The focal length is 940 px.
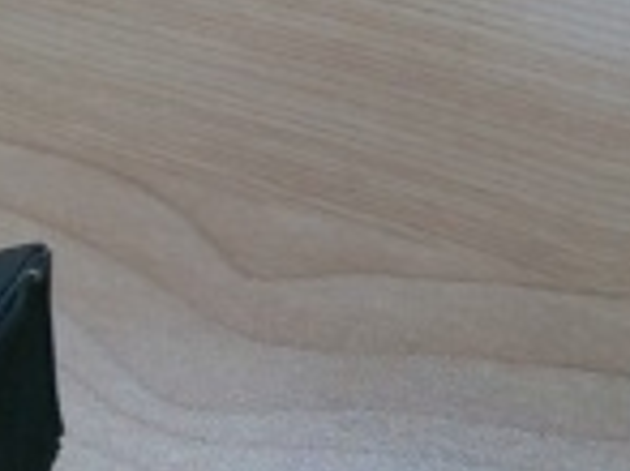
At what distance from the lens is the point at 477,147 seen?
0.542ft

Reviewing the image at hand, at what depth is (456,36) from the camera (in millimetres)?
180

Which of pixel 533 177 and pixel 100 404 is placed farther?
pixel 533 177

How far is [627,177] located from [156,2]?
0.096m

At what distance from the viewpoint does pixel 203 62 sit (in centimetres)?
17.8

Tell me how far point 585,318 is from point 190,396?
0.062 meters

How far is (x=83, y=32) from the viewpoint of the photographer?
0.183 metres

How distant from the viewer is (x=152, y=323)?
0.148 metres

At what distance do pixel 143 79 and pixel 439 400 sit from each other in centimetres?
8.3

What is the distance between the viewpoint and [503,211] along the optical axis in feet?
0.519

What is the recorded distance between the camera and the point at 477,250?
0.505ft

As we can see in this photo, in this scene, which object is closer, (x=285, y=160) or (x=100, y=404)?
(x=100, y=404)

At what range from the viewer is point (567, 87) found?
0.566ft

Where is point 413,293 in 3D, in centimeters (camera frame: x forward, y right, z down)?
(15.0, 1.6, 0.9)

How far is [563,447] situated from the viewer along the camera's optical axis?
0.136 m

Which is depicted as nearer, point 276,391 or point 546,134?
point 276,391

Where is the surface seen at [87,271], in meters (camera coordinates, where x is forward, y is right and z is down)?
(0.153, -0.038, 0.006)

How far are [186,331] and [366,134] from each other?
0.160 ft

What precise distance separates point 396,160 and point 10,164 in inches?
2.71

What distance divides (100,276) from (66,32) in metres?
0.058

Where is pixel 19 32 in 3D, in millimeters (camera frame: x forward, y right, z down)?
(184, -59, -41)
